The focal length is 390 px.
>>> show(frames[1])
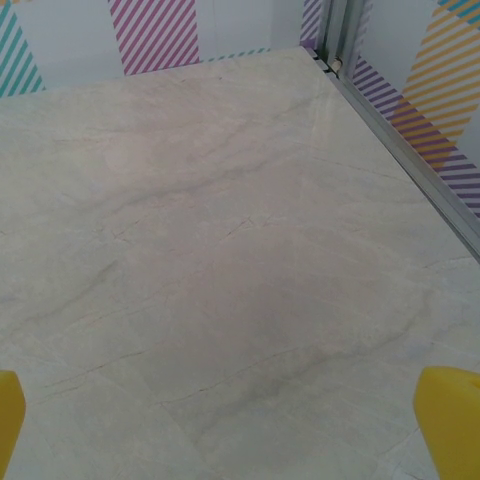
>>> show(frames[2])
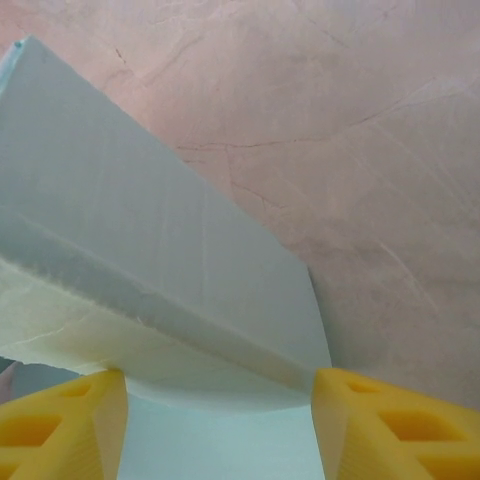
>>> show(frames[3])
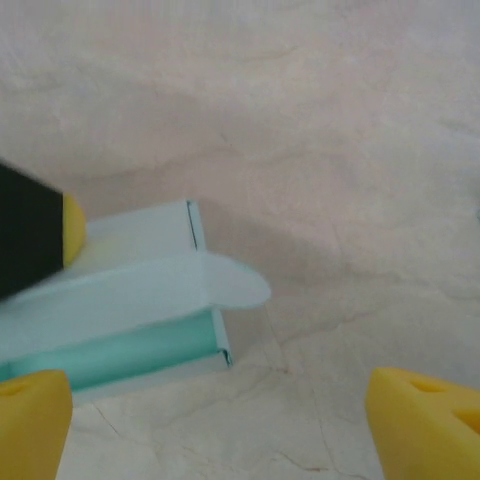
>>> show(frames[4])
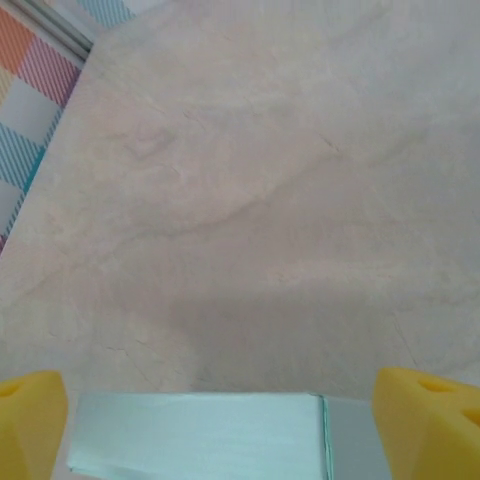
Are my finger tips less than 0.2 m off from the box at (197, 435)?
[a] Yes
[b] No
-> a
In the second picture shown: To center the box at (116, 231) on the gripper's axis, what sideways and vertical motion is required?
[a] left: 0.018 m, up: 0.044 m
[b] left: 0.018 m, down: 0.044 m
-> a
